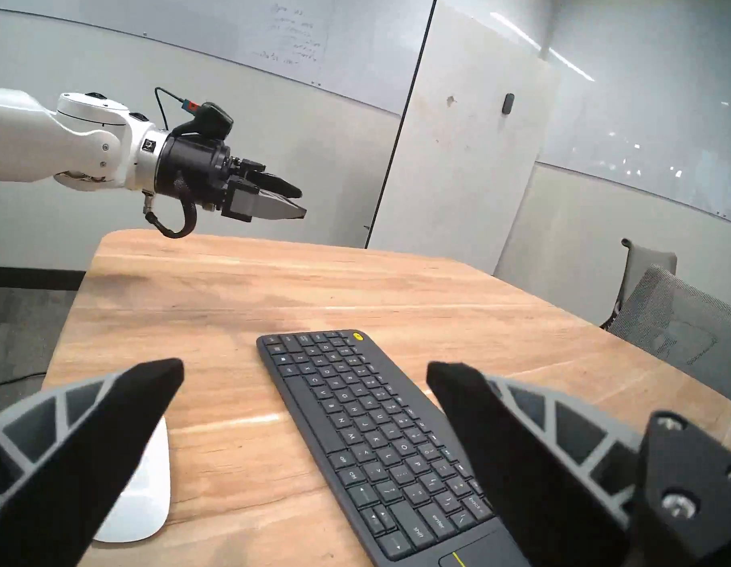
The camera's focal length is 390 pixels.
- Compare the depth of the keyboard near (x=386, y=450) and the spot at pixel (x=342, y=240); which is closer to the camera?
= keyboard near (x=386, y=450)
- How far is the keyboard near (x=386, y=450) to the spot at pixel (x=334, y=272), in metres? No need to be exact. Leave out the unit.
= 0.5
- Which is further into the scene, the spot at pixel (x=334, y=272) or the spot at pixel (x=578, y=167)?
= spot at pixel (x=578, y=167)
- Estimate the distance that separates the spot at pixel (x=157, y=291) and the spot at pixel (x=334, y=169). Answer in metres. No need to be exact. Leave out the unit.
= 1.9
